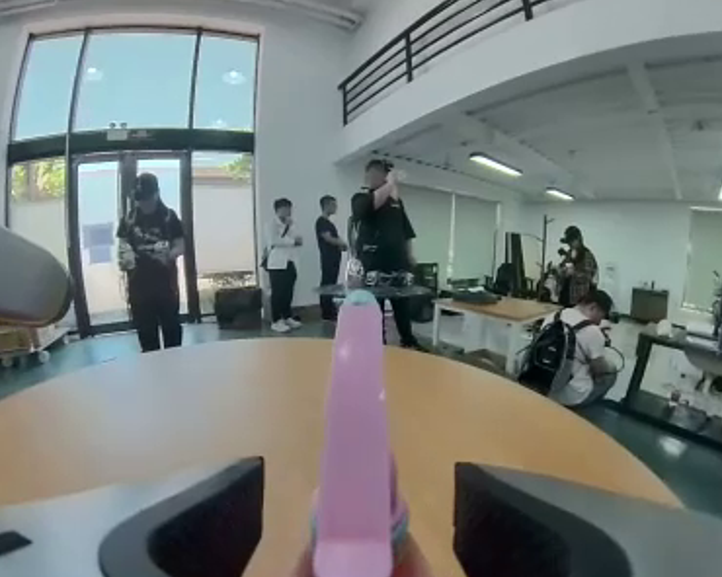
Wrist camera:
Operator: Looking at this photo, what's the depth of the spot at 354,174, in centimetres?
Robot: 451.4 cm
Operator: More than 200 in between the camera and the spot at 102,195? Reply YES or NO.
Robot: NO
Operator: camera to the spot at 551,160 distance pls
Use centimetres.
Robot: 394.5 cm
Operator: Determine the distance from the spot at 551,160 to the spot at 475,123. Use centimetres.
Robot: 177.0 cm
